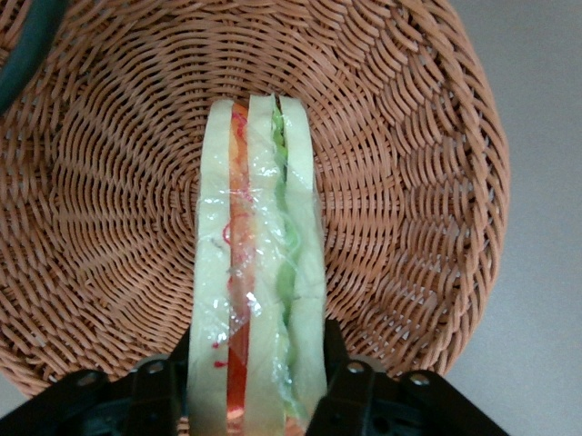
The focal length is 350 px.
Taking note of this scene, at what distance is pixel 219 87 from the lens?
202mm

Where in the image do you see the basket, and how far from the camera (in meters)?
(110, 182), 0.214 meters

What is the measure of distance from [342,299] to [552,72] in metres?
0.182

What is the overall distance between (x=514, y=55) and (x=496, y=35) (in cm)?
1.5

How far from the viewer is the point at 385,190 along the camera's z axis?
0.203 m

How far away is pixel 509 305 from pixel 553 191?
0.256 ft

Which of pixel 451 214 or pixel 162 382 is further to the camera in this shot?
pixel 451 214

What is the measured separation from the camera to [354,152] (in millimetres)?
200

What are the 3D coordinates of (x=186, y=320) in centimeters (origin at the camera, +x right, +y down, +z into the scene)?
(-6.9, 6.3, 22.8)

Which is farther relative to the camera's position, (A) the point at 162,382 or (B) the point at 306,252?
(B) the point at 306,252

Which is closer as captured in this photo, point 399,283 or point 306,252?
point 306,252

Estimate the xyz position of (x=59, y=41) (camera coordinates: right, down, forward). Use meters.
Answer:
(-0.124, -0.096, 0.186)

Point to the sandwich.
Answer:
[259, 244]

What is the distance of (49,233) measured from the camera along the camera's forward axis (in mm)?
220

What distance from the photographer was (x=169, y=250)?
221 millimetres

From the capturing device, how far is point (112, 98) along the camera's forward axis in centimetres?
20.4

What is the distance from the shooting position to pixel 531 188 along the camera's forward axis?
21.7cm

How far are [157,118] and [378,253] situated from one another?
0.153 m

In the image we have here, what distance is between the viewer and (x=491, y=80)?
0.678 feet
